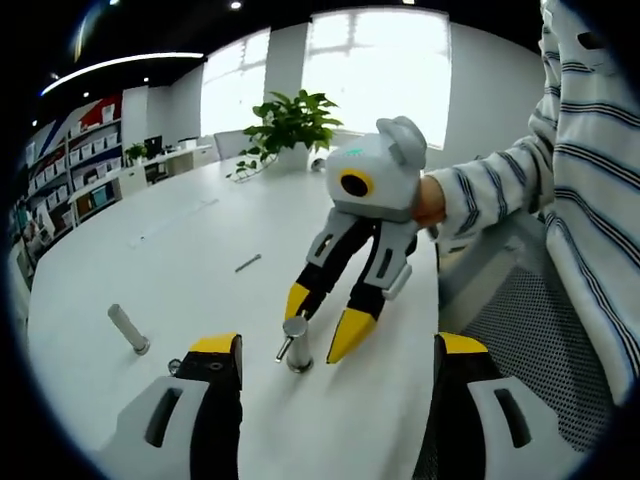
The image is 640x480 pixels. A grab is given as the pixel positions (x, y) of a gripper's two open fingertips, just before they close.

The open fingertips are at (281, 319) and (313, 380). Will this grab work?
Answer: Yes

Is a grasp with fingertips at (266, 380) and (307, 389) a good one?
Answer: No

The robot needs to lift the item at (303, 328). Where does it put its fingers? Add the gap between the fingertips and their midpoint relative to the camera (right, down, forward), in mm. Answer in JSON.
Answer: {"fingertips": [[279, 343], [315, 351]], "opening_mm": 31, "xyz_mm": [-31, 86, 161]}

